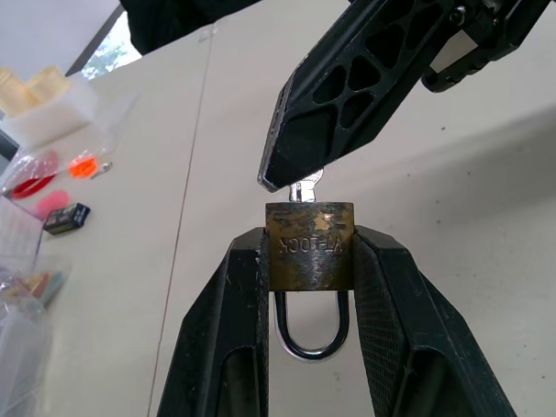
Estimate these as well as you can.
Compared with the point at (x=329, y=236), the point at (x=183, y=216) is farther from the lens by 23.1 cm.
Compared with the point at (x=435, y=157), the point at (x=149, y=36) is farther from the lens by 58.6 cm.
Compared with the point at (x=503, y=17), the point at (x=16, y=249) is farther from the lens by 26.4 cm.
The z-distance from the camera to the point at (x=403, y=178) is 26.0 cm.
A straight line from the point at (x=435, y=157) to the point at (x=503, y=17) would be 17.1 cm long.
